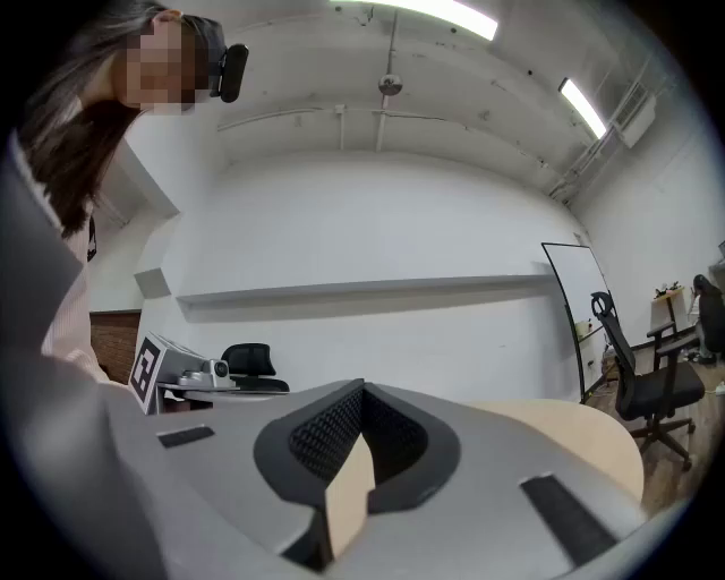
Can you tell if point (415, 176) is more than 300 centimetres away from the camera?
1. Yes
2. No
2. No
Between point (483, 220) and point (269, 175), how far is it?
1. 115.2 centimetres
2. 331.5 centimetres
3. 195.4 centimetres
3. 195.4 centimetres
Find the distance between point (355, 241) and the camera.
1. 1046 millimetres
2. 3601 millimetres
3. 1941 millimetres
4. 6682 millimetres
1. 1046 millimetres
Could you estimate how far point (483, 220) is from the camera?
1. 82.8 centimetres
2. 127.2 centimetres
2. 127.2 centimetres
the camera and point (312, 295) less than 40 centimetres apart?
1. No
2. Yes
1. No
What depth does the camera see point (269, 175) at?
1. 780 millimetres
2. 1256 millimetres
2. 1256 millimetres
